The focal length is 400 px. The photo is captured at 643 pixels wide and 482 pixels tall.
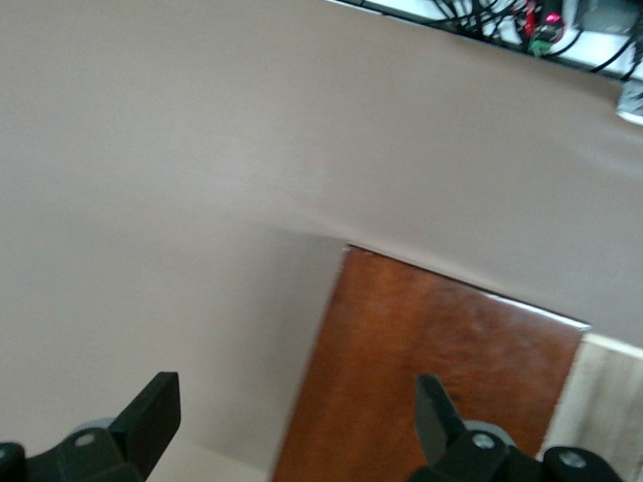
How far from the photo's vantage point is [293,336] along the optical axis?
0.65m

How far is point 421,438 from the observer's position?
0.14m

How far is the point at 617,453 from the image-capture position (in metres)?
0.44

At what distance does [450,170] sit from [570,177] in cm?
17.6

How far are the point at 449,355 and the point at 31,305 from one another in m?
0.70

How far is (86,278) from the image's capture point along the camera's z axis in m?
0.68

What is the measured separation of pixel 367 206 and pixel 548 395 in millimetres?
350

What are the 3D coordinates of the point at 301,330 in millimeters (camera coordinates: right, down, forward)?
(-31, 144, 644)

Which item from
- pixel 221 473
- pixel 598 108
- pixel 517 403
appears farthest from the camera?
pixel 221 473

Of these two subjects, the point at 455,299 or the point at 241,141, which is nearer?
the point at 455,299

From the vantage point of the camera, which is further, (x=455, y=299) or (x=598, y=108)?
(x=598, y=108)

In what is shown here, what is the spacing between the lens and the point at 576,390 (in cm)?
49.5

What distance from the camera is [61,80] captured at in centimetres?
68.5

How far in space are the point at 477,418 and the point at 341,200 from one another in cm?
36.0

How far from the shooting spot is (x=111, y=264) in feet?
2.23

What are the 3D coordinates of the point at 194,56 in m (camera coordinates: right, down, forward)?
(-0.210, -0.305, 0.660)

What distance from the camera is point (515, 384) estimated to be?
0.41m

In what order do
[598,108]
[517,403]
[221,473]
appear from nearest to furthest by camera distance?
1. [517,403]
2. [598,108]
3. [221,473]

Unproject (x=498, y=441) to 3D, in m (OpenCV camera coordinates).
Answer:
(0.046, 0.052, 0.104)

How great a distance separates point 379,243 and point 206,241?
0.28 meters

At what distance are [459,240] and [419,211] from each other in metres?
0.07

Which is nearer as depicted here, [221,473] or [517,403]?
[517,403]

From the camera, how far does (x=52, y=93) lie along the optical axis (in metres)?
0.69
